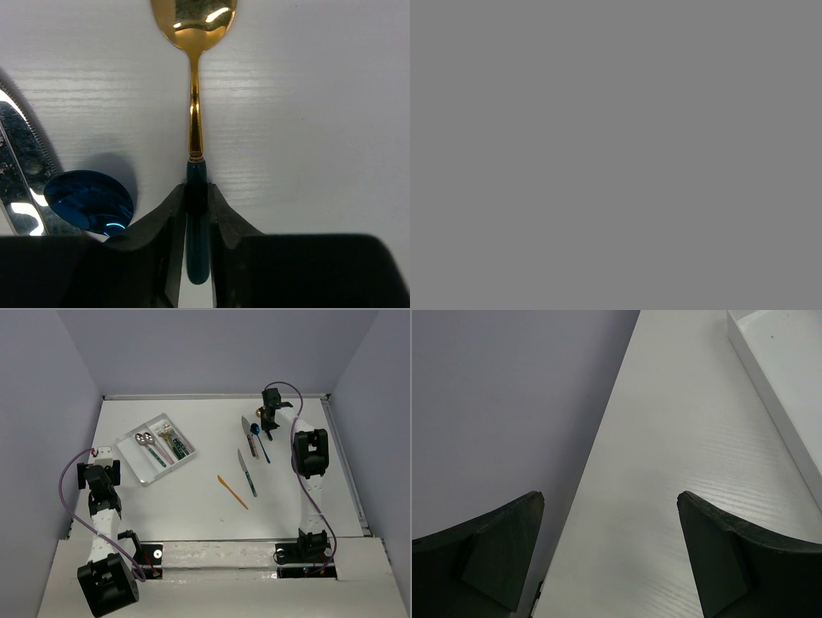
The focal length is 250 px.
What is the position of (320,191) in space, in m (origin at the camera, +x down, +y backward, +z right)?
(0.024, -0.168, 0.076)

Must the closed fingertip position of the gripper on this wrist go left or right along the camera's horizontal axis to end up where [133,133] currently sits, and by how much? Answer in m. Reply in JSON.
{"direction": "left", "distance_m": 0.035}

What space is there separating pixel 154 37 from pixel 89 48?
32 millimetres

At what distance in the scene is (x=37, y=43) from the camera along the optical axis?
120 mm

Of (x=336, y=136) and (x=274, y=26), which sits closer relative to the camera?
(x=274, y=26)

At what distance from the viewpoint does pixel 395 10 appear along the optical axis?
13.8 centimetres

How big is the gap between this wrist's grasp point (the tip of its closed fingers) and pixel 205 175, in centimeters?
1.2

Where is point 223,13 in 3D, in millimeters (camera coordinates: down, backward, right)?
(-66, -117, 8)

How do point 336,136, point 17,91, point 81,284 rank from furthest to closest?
point 336,136, point 17,91, point 81,284

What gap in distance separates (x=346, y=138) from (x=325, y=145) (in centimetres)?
1.4

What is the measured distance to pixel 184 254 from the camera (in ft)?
0.52

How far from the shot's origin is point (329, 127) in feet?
0.51

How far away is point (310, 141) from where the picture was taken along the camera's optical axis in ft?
0.51

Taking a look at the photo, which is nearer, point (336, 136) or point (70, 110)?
point (70, 110)

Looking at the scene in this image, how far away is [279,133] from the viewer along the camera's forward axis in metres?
0.15

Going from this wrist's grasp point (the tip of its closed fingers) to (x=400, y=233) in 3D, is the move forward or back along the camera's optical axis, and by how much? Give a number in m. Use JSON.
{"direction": "forward", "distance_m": 0.040}

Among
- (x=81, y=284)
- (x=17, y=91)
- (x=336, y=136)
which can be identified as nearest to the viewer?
(x=81, y=284)

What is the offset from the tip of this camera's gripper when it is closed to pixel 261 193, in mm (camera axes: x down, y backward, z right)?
(4, -13, 41)

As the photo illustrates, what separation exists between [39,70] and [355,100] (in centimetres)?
17.4

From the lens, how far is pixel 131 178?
0.15 meters

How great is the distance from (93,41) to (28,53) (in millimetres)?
31

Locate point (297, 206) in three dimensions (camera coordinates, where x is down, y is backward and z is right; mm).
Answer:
(34, -169, 61)

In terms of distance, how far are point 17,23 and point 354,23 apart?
17.0 cm

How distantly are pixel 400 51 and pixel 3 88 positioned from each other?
214 mm

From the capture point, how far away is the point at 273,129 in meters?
0.15

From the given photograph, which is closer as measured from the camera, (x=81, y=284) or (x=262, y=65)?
(x=81, y=284)

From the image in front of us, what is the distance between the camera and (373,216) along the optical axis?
0.592 ft
